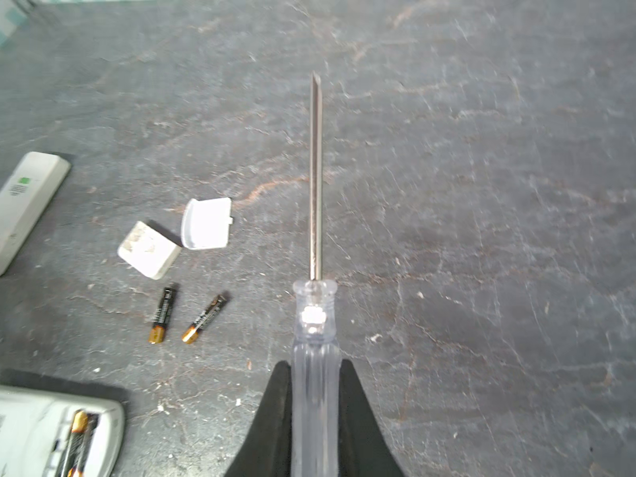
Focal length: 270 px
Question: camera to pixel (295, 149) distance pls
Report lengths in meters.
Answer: It's roughly 0.280 meters from the lens.

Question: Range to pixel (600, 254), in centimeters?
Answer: Its depth is about 20.3 centimeters.

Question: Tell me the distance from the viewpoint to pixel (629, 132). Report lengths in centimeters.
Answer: About 22.9 centimeters from the camera.

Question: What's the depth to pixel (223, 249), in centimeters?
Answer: Depth: 25.3 centimeters.

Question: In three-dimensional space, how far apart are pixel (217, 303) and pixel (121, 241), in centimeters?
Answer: About 13.8 centimeters, straight-line.

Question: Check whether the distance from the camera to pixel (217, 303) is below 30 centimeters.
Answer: Yep

